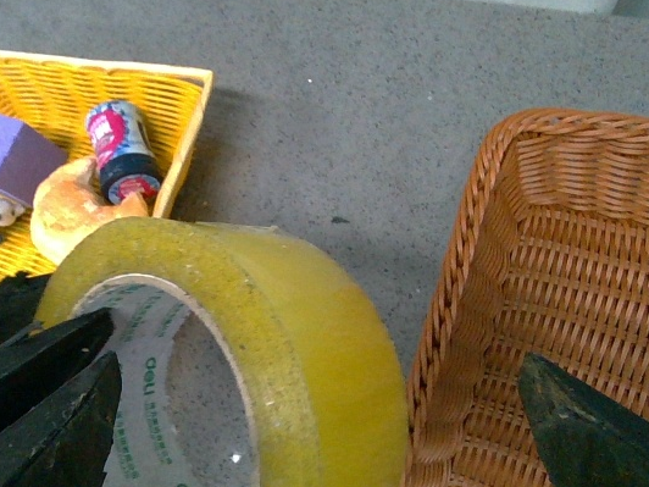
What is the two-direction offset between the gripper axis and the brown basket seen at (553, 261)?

6.6 inches to the right, 3.3 inches down

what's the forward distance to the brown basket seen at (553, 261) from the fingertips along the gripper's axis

7.2 inches

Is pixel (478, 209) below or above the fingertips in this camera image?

above

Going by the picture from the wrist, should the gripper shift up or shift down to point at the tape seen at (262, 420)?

down

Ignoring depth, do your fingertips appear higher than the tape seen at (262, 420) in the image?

yes

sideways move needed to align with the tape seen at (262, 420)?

0.4 inches to the left

